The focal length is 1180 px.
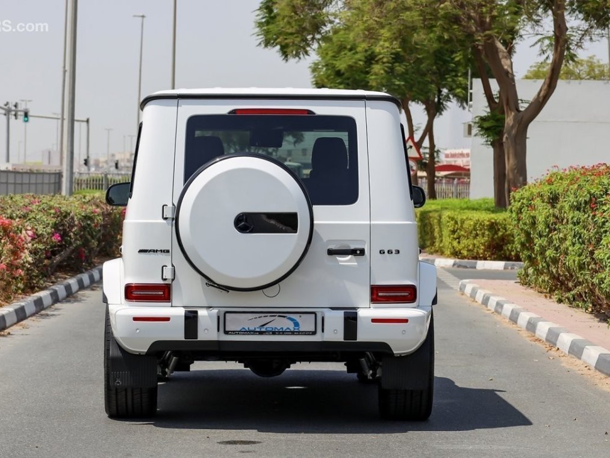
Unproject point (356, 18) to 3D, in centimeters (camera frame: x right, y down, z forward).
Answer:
(139, -562, 3168)

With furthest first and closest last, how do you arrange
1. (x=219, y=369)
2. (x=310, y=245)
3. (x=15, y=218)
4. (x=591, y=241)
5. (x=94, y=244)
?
(x=94, y=244), (x=15, y=218), (x=591, y=241), (x=219, y=369), (x=310, y=245)

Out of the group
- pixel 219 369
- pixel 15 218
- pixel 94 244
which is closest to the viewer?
pixel 219 369

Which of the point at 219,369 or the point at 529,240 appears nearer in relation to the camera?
the point at 219,369

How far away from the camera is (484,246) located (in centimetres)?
2411

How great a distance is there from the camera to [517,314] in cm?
1377

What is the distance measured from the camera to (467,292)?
17492 mm

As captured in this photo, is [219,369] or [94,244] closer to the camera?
[219,369]

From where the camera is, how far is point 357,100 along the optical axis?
6.96 metres

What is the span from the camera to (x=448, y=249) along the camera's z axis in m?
25.2

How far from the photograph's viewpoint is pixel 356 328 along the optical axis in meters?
6.77

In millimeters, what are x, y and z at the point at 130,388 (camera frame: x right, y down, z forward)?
(-1044, 960, 7073)

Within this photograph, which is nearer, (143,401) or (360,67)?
(143,401)

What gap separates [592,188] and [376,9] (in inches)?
629

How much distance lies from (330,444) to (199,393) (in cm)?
202

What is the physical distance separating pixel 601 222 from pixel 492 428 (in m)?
5.47

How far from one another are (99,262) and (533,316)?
10694 millimetres

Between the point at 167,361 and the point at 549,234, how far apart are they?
8644 mm

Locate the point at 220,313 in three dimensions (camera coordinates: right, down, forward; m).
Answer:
(-0.48, 0.48, 6.74)

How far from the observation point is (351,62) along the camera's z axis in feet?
128

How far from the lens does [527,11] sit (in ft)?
87.4

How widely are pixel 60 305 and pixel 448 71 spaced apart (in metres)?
32.0

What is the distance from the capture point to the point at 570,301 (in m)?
14.7
